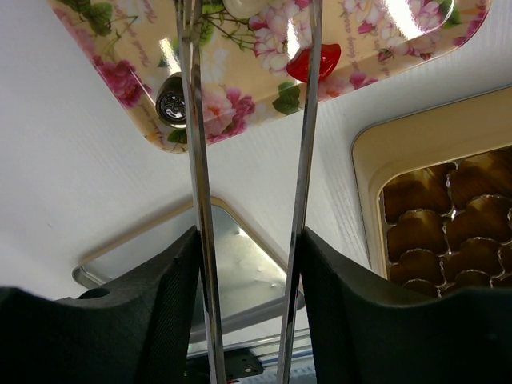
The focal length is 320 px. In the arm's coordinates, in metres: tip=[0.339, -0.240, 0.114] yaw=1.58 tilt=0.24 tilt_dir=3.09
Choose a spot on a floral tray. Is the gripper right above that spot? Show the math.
Floral tray: pixel (126, 36)
Spot straight below the gripper: (248, 138)
Error right in the image ≈ -0.070 m
Error up in the image ≈ 0.069 m
Image right, in the arm's axes = (cos(yaw), sin(yaw)) = (cos(1.58), sin(1.58)) = (-0.009, 1.000)
Image up, in the arm's axes = (-sin(yaw), cos(yaw)) = (-1.000, -0.009)
Move = error right × image right + error up × image up = -0.070 × (-0.009, 1.000) + 0.069 × (-1.000, -0.009) = (-0.068, -0.071) m
Goal = tip + move = (0.339, -0.240) + (-0.068, -0.071) = (0.271, -0.311) m
Length of the move = √((-0.068)² + (-0.071)²) = 0.098 m
Lined up (within 0.02 m)? 0.098 ≥ 0.02, so no
